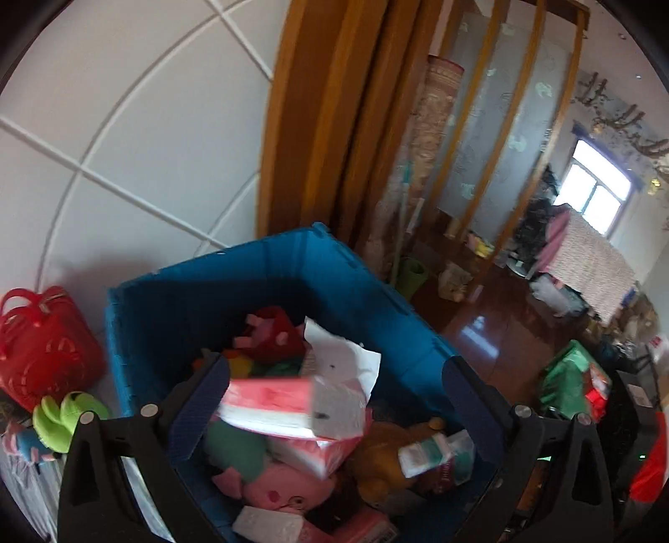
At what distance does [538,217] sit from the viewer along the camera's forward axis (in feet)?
6.870

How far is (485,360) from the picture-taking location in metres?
1.614

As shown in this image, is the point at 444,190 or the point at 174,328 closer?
the point at 174,328

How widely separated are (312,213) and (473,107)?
925 mm

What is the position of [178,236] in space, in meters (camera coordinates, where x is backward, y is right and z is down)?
(-0.569, -0.400, -0.120)

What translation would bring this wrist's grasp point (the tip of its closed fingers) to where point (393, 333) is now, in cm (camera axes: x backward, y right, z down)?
(-25.5, 9.2, 4.2)

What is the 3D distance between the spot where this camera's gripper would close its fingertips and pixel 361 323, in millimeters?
310

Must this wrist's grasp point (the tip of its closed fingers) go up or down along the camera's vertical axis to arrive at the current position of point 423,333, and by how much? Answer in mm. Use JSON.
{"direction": "down", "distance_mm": 36}

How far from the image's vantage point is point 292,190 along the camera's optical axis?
24.68 inches

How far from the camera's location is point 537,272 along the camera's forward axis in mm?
2410

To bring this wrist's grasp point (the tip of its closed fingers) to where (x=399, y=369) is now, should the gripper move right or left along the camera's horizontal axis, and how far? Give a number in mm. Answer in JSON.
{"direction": "right", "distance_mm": 106}

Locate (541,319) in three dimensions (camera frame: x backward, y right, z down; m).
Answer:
(-2.107, 2.264, 0.398)

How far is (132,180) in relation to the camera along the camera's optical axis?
389 millimetres

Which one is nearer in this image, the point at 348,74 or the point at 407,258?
the point at 348,74

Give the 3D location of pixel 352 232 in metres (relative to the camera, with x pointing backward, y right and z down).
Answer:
(-0.942, 0.070, -0.187)

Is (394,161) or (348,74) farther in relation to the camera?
(394,161)

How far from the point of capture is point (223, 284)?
1.387ft

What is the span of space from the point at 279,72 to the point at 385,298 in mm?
498

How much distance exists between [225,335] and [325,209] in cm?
43.9

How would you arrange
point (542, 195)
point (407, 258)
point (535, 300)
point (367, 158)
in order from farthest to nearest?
point (535, 300) → point (542, 195) → point (407, 258) → point (367, 158)

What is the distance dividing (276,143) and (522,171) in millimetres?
1054

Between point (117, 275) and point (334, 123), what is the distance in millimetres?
649

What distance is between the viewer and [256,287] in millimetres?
477

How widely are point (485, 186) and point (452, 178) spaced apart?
18.4 centimetres

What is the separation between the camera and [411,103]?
0.650 m

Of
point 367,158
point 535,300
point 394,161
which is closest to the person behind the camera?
point 367,158

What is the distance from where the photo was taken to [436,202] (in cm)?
124.8
